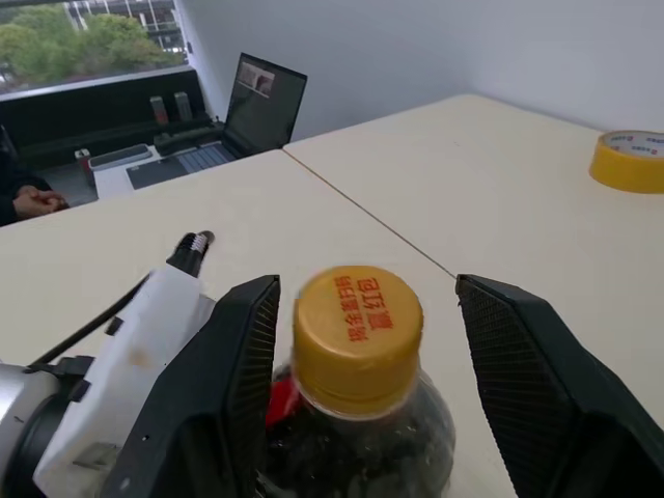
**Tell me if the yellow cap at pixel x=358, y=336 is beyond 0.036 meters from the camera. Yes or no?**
Yes

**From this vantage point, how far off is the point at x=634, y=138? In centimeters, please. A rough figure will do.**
49 centimeters

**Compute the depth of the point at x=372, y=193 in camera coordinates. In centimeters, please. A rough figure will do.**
50 centimeters

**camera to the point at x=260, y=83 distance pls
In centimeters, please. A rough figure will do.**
91 centimeters

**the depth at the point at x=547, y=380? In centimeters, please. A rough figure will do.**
6 centimeters

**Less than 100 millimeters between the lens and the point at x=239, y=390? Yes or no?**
Yes

